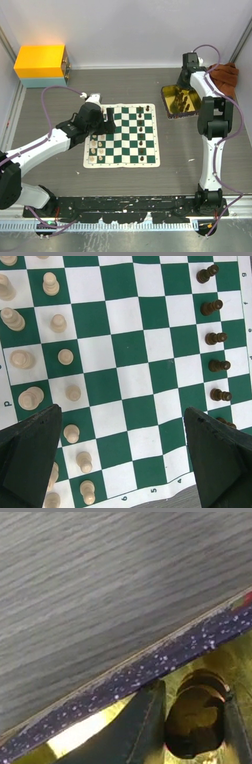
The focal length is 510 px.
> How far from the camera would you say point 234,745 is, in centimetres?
9.5 cm
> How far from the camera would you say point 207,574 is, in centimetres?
17.7 cm
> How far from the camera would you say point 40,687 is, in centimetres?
20.6 cm
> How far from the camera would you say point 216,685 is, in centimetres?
14.1 cm
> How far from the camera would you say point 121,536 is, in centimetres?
18.2 cm
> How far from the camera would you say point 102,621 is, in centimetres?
19.2 cm
